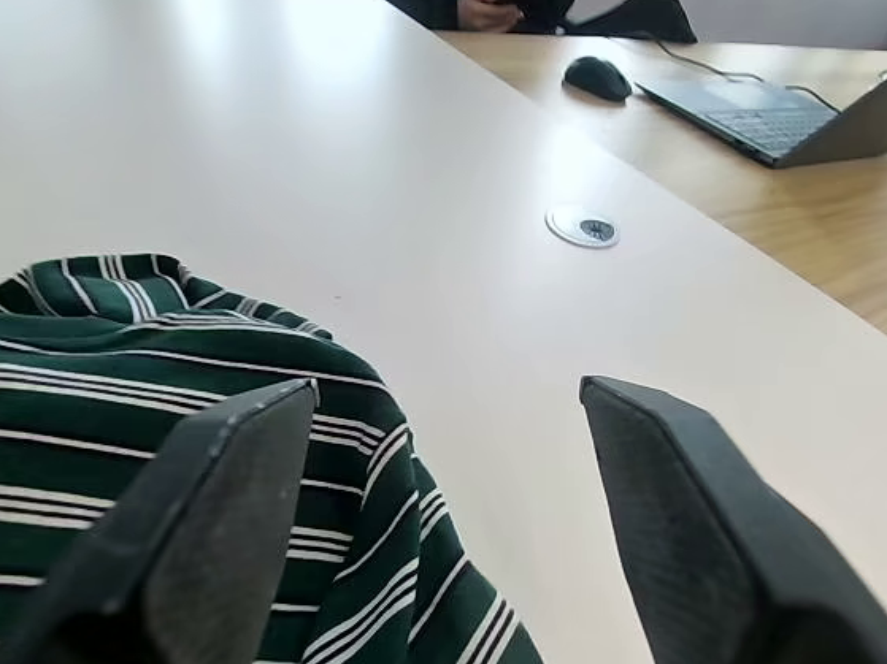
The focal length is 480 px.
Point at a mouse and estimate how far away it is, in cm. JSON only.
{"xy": [595, 80], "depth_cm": 61.1}
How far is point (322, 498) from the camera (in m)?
0.177
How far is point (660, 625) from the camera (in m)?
0.070
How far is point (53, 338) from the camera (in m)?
0.193
